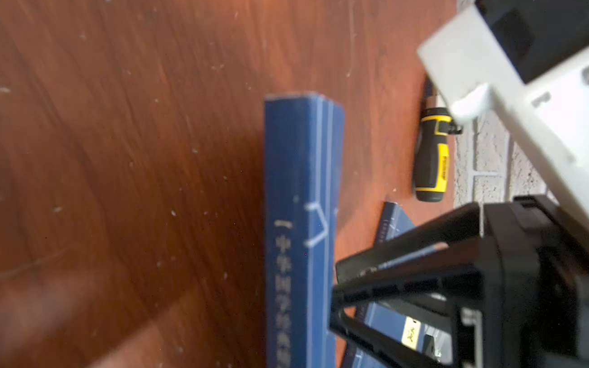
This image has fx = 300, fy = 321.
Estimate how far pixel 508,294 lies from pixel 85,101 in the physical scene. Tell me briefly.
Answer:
The distance is about 136 millimetres.
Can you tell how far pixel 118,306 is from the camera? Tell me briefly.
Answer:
Around 96 millimetres.
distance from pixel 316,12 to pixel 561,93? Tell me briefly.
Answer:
The distance is about 115 millimetres.
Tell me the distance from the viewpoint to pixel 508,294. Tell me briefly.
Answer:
Around 90 millimetres.
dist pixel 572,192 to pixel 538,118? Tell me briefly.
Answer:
Around 23 millimetres.
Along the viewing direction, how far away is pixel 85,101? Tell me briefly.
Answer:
The camera is 88 millimetres from pixel 85,101.
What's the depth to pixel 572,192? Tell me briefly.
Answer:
Roughly 90 millimetres from the viewpoint.
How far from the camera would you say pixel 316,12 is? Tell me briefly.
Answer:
Close to 167 millimetres.
